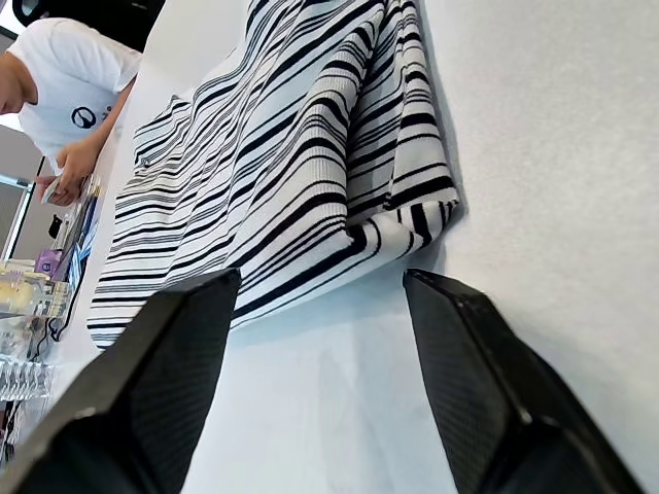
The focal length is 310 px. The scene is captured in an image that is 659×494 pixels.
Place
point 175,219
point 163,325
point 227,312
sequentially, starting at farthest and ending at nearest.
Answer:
point 175,219, point 227,312, point 163,325

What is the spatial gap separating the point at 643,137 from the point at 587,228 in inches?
1.02

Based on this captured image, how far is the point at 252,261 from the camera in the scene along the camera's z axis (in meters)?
0.126

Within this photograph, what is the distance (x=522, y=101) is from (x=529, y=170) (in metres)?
0.025

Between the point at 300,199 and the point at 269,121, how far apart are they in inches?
2.65

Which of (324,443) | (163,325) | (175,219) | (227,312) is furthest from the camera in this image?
(175,219)

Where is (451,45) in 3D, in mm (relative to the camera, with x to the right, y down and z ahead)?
(48, -88, 125)

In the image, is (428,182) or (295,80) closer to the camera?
(428,182)

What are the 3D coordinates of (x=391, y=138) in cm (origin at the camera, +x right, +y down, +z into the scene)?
(2.4, -4.9, 12.3)

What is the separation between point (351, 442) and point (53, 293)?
0.769 metres

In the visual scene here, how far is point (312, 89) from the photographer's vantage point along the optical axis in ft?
0.410

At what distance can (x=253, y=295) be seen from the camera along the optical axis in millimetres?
130

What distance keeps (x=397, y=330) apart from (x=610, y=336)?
0.057 metres

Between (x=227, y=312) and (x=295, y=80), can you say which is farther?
(x=295, y=80)

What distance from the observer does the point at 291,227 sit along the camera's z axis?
110 mm

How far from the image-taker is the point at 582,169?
84 millimetres

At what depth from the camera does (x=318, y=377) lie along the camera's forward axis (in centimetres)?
13.4

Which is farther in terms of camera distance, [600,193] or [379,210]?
[379,210]

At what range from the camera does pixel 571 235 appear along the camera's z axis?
83 mm

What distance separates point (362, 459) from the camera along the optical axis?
110 mm

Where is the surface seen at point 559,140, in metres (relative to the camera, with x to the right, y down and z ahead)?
(0.065, -0.035, 0.089)

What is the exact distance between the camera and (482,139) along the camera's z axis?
0.106m

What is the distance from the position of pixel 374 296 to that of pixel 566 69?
0.308 ft
